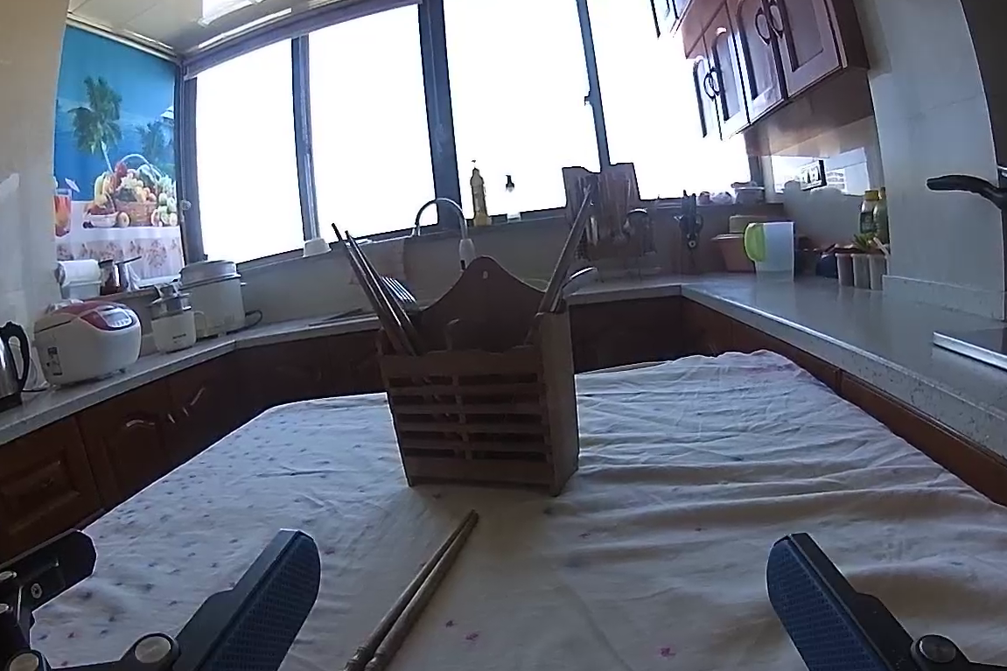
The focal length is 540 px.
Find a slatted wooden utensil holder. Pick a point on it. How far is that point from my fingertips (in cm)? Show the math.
Where the fingertips would meet: pixel (544, 527), depth ≈ 12.9 cm
Slatted wooden utensil holder: pixel (486, 407), depth ≈ 41.4 cm
Ahead = object depth - fingertip depth = 41.4 - 12.9 = 28.5 cm
Right of the fingertips ≈ -4.2 cm
Down from the fingertips ≈ -1.5 cm
Total distance = sqrt(ahead^2 + right^2 + down^2) = sqrt(28.5^2 + (-4.2)^2 + (-1.5)^2) = 28.8 cm
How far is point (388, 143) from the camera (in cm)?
214.2
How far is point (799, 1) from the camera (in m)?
0.88
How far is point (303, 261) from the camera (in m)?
2.09
